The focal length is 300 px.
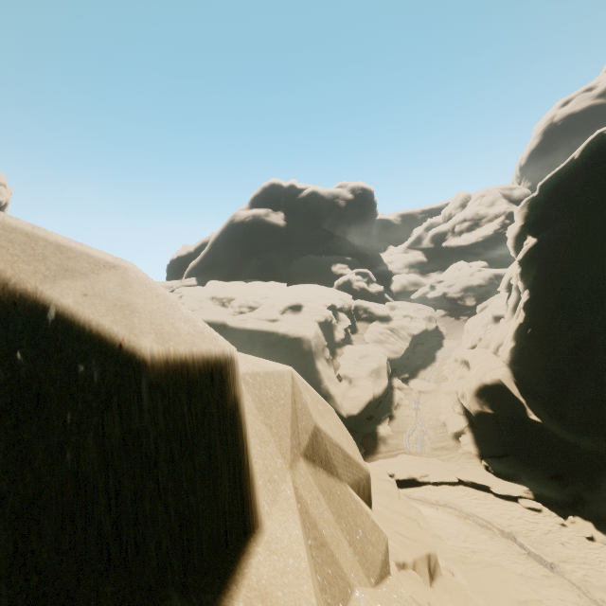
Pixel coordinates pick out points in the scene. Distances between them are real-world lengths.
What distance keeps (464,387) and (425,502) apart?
970 cm

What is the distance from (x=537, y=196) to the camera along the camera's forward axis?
19812 millimetres

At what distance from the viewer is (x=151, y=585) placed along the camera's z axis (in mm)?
583

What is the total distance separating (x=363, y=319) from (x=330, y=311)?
967 cm

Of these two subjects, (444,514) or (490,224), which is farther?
(490,224)

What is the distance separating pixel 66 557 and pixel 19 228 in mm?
673

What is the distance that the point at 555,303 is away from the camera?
1780 cm

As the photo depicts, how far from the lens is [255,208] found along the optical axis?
237ft

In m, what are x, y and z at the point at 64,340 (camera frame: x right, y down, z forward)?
(-0.47, 0.07, 0.60)

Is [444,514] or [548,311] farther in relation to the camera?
[548,311]

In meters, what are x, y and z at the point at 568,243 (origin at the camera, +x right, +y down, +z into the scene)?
(15.50, -3.45, 17.69)

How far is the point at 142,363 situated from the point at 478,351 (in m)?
29.8

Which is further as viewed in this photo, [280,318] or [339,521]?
[280,318]

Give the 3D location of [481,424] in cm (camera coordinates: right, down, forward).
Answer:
(1282, 874, 2177)

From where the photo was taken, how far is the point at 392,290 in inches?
2854

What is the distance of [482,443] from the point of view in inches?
865

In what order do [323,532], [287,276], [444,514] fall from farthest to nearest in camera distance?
[287,276]
[444,514]
[323,532]

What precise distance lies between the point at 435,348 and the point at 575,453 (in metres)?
24.1

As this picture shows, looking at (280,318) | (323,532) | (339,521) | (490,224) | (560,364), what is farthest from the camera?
(490,224)

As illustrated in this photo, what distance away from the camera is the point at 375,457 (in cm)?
2288

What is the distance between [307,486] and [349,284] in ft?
164

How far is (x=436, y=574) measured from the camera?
29.8 ft

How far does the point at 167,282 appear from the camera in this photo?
72.4m
